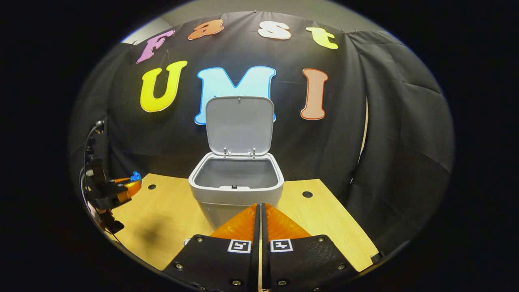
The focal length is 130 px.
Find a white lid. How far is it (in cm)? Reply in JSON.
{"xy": [238, 114], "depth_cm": 33.8}
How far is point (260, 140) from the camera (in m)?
0.377
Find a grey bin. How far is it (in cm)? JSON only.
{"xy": [236, 179], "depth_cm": 43.0}
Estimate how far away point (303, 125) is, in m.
0.589
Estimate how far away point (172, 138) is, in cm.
53.9
